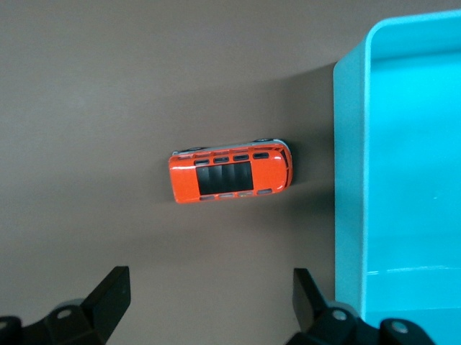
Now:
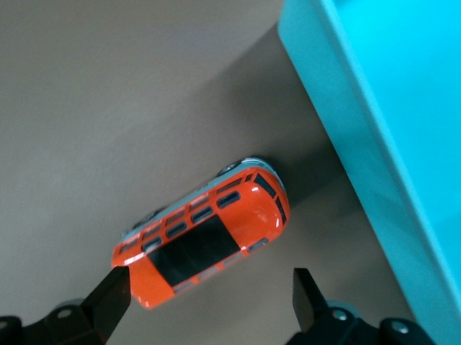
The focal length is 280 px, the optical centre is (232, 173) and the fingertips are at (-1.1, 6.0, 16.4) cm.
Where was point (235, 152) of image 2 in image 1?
[271, 132]
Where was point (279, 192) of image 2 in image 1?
[289, 167]
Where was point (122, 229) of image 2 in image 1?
[174, 149]
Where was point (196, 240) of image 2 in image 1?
[230, 172]
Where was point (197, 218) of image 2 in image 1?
[237, 158]
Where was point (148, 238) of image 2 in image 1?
[199, 158]
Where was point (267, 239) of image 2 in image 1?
[271, 190]
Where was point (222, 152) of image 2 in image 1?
[263, 128]
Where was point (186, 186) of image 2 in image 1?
[229, 139]
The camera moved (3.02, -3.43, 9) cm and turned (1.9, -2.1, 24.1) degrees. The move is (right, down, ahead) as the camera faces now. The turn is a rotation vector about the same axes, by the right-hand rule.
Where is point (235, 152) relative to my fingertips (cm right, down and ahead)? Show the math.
In image 1: (271, 132)
Lens distortion: small
With the camera's turn undone = (271, 132) rotated by (-1.9, 2.1, -24.1) degrees = (263, 127)
Shift in x = 263 − 235 = 28 px
Pixels from centre = 263 − 232 = 31 px
Depth = (focal length × move right − pixels from centre × move ahead) / shift = (280 × 3.02 − 31 × 9) / 28 = (845.6 − 279) / 28 = 566.6 / 28 = 20.2 cm
Right of the camera = (x − centre x) × depth / focal length = (235 − 232) × 20.2 / 280 = 0.2 cm
Down from the camera = (y − centre y) × depth / focal length = (152 − 173) × 20.2 / 280 = -1.5 cm
Offset = (right, down, depth) − fingertips = (0.2, -1.5, 20.2) − (-1.1, 6.0, 16.4) = (1.3, -7.5, 3.8) cm
If I closed now, would that point be between the fingertips? no
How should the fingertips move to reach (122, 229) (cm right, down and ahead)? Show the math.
In image 1: (174, 149)
Lens distortion: small
With the camera's turn undone = (174, 149) rotated by (-1.9, 2.1, -24.1) degrees = (182, 182)
Shift in x = 182 − 122 = 60 px
Pixels from centre = 182 − 232 = -50 px
Depth = (focal length × move right − pixels from centre × move ahead) / shift = (280 × 3.02 − (-50) × 9) / 60 = (845.6 − (-450)) / 60 = 1295.6 / 60 = 21.6 cm
Right of the camera = (x − centre x) × depth / focal length = (122 − 232) × 21.6 / 280 = -8.5 cm
Down from the camera = (y − centre y) × depth / focal length = (229 − 173) × 21.6 / 280 = 4.3 cm
Offset = (right, down, depth) − fingertips = (-8.5, 4.3, 21.6) − (-1.1, 6.0, 16.4) = (-7.4, -1.7, 5.2) cm
If I closed now, would that point be between the fingertips? no
